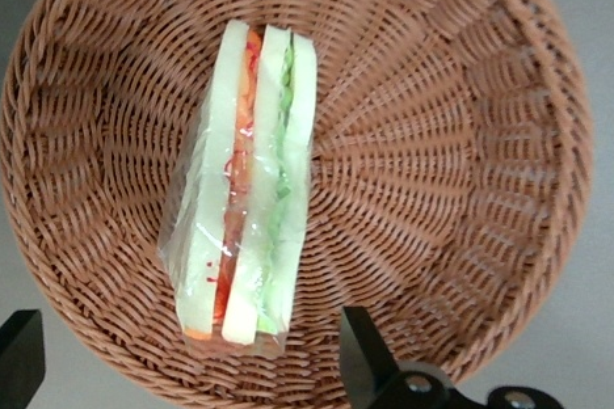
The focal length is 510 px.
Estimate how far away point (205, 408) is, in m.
0.287
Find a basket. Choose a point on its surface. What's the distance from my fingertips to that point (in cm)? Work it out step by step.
Where the fingertips would meet: pixel (223, 309), depth ≈ 16.3 cm
Basket: pixel (454, 63), depth ≈ 27.1 cm
Ahead = object depth − fingertip depth = 27.1 − 16.3 = 10.8 cm
Right of the fingertips ≈ 11.5 cm
Down from the fingertips ≈ -9.7 cm
Straight-line distance = √(ahead² + right² + down²) = √(10.8² + 11.5² + (-9.7)²) = 18.5 cm
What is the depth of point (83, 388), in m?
0.359
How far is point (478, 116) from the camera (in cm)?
27.6
